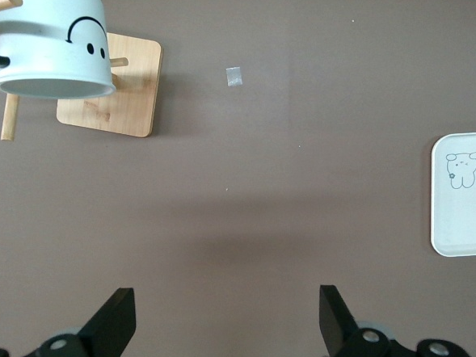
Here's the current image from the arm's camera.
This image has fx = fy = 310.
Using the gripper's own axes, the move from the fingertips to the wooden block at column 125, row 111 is 7.8 inches to the left, 5.4 inches up and 14.6 inches forward.
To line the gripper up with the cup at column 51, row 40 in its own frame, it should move 5.8 inches to the left and 6.3 inches up.
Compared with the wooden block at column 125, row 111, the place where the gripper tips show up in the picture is lower.
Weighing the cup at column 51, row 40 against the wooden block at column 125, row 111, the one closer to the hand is the cup.
